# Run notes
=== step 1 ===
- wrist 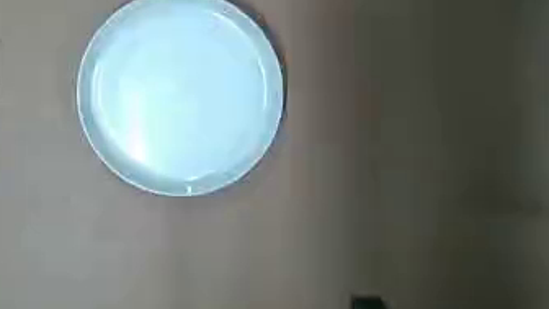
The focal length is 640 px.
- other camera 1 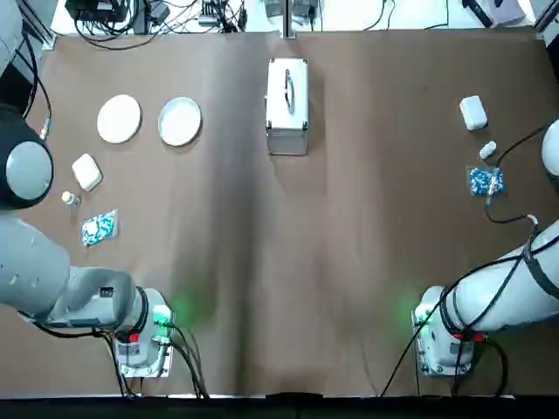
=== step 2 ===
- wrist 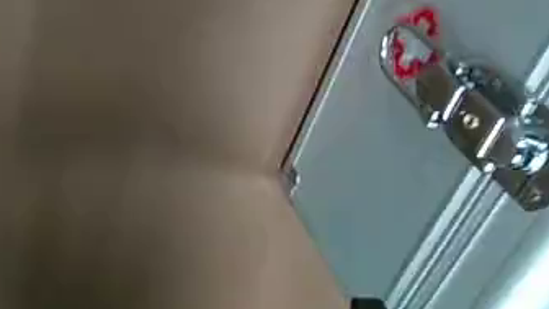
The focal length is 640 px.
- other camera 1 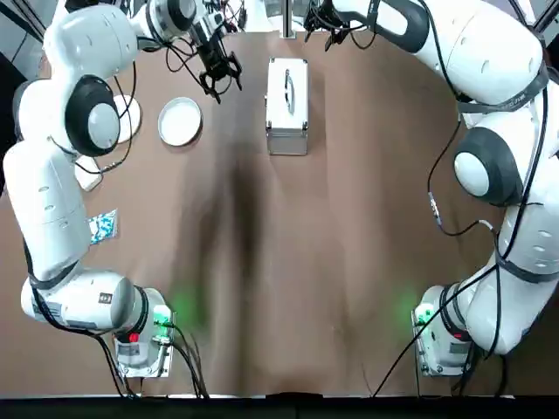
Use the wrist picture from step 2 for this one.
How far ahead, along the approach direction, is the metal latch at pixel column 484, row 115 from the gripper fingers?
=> 7.5 centimeters
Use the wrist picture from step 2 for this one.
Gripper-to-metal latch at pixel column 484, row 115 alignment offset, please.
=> right by 10.8 centimeters, up by 3.7 centimeters
